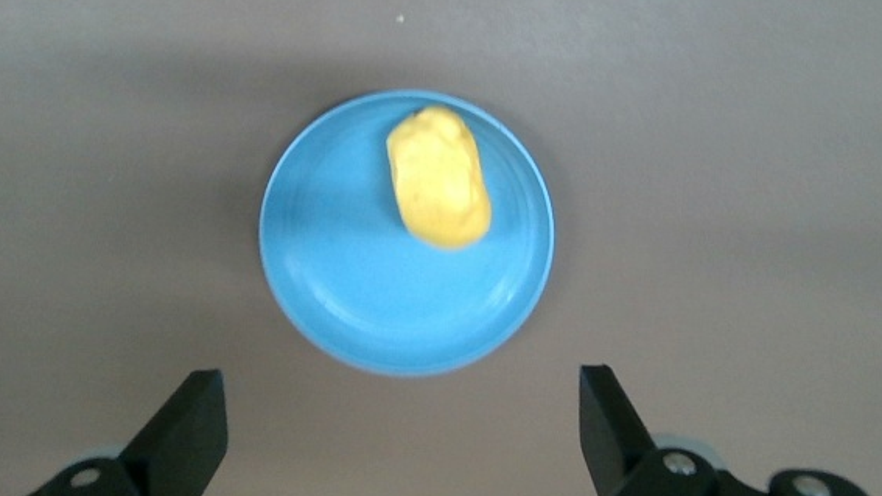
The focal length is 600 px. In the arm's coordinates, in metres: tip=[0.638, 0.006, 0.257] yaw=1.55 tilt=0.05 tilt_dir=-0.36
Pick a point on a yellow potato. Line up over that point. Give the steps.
Yellow potato: at (444, 202)
Spot straight below the gripper: (427, 201)
Gap right in the image ≈ 0.010 m
Gap up in the image ≈ -0.001 m
Image right, in the arm's axes = (cos(yaw), sin(yaw)) = (cos(1.55), sin(1.55)) = (0.021, 1.000)
Image up, in the arm's axes = (-sin(yaw), cos(yaw)) = (-1.000, 0.021)
Move = gap right × image right + gap up × image up = 0.010 × (0.021, 1.000) + (-0.001) × (-1.000, 0.021) = (0.001, 0.010) m
New position = tip + move = (0.638, 0.006) + (0.001, 0.010) = (0.639, 0.016) m
Length of the move = √(0.001² + 0.010²) = 0.010 m
Lined up already (within 0.02 m)? 0.010 < 0.02, so yes
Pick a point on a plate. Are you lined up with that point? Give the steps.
Plate: at (392, 303)
Spot straight below the gripper: (427, 201)
Gap right in the image ≈ -0.027 m
Gap up in the image ≈ -0.084 m
Image right, in the arm's axes = (cos(yaw), sin(yaw)) = (cos(1.55), sin(1.55)) = (0.021, 1.000)
Image up, in the arm's axes = (-sin(yaw), cos(yaw)) = (-1.000, 0.021)
Move = gap right × image right + gap up × image up = -0.027 × (0.021, 1.000) + (-0.084) × (-1.000, 0.021) = (0.083, -0.029) m
New position = tip + move = (0.638, 0.006) + (0.083, -0.029) = (0.721, -0.023) m
Length of the move = √(0.083² + (-0.029)²) = 0.088 m
Lined up (within 0.02 m)? 0.088 ≥ 0.02, so no
